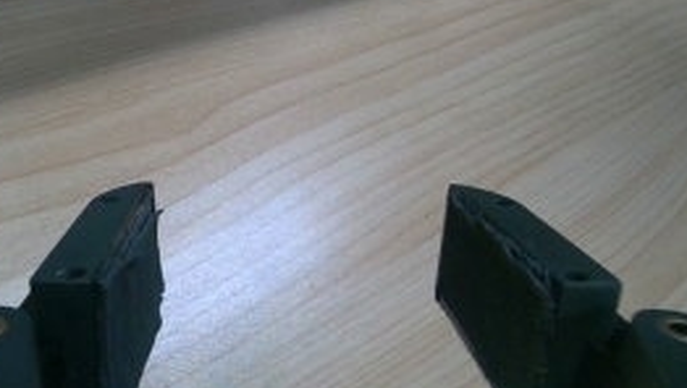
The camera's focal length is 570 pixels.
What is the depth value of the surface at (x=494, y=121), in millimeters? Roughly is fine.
approximately 242 millimeters
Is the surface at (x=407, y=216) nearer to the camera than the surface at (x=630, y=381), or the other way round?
the surface at (x=630, y=381)
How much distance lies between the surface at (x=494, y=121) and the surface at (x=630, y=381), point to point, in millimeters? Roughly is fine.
approximately 178 millimeters
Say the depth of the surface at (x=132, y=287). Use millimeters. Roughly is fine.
approximately 87 millimeters
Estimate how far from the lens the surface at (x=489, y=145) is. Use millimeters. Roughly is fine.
approximately 233 millimeters
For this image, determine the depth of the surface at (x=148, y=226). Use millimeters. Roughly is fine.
approximately 97 millimeters
